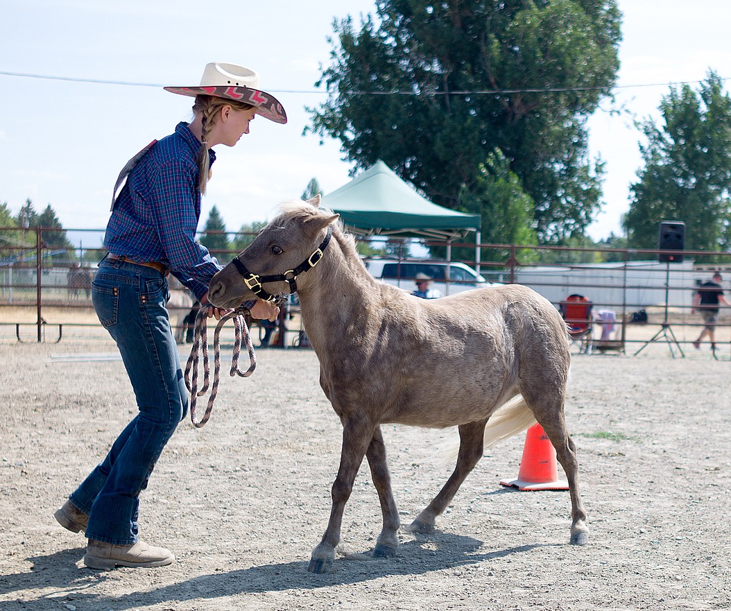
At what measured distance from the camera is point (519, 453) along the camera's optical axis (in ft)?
21.2

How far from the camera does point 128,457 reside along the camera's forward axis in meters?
3.58

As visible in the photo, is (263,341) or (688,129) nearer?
(263,341)

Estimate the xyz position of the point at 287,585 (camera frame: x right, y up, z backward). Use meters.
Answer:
(-0.34, -1.23, -3.50)

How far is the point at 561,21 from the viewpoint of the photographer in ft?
95.8

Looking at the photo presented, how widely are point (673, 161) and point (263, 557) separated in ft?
127

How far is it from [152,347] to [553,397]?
2210 mm

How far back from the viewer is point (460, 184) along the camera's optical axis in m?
30.9

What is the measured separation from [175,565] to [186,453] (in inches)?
93.8

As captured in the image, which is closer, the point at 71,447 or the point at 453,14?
the point at 71,447

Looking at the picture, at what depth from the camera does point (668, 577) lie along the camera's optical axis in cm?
365

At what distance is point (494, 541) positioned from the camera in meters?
4.24

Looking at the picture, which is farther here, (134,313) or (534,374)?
(534,374)

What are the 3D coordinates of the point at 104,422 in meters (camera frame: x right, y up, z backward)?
(-2.35, -1.06, -7.16)

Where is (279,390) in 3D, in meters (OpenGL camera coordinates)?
(-1.02, -1.01, -9.51)

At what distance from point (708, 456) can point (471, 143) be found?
2399 centimetres

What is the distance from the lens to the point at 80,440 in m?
6.40

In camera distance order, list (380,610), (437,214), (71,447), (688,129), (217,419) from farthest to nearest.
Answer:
(688,129)
(437,214)
(217,419)
(71,447)
(380,610)

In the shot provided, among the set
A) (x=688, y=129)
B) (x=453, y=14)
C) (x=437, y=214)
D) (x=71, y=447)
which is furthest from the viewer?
(x=688, y=129)

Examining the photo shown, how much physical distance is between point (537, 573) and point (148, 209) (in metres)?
2.42

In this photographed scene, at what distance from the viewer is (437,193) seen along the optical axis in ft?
101

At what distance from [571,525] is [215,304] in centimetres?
232

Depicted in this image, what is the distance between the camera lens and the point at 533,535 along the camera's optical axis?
434cm
